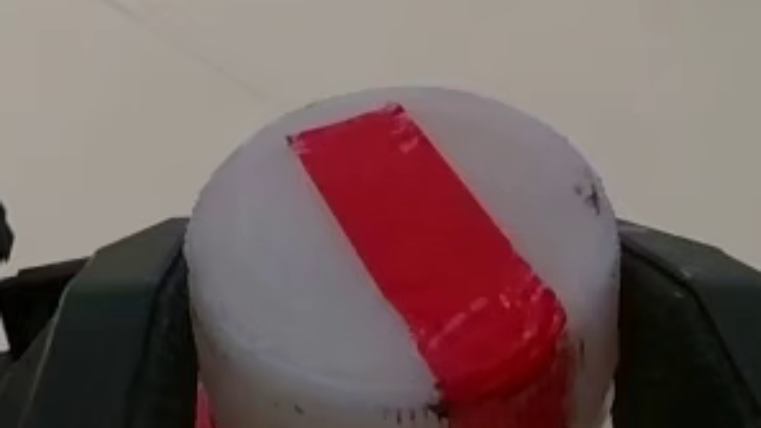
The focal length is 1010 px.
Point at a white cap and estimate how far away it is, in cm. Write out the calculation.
Location: (403, 303)
Opposite edges: (197, 325), (616, 297)
Span in the image = √((616 - 197)² + (325 - 297)²) = 420 px
Real span ≈ 3.4 cm
Depth = focal length × real span / span in the image = 1010 × 3.4 / 420 = 8.2 cm
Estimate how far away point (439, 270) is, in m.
0.08
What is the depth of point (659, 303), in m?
0.08
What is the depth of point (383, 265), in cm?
8.2
